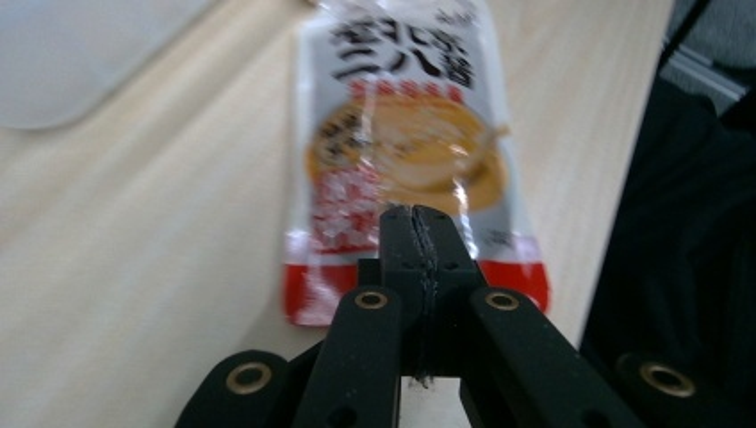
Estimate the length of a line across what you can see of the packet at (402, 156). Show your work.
True span: about 9.0 cm
Opposite edges: (295, 164), (510, 149)
Apparent span = sqrt((510 - 295)^2 + (164 - 149)^2) = 216 px
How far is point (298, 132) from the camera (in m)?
0.154
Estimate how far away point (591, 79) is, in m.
0.192
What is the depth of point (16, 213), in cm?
13.1
